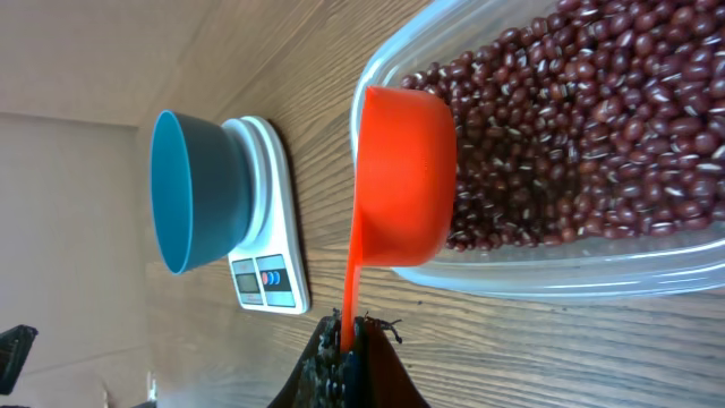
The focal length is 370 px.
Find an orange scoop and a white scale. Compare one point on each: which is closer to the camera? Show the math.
Orange scoop: at (406, 143), depth ≈ 10.4 cm
White scale: at (265, 258), depth ≈ 39.3 cm
Compare the depths: 10.4 < 39.3
Closer: orange scoop
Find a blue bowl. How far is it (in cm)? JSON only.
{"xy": [199, 168], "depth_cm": 31.8}
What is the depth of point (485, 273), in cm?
14.3
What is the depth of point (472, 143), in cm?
17.3
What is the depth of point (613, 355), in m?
0.170
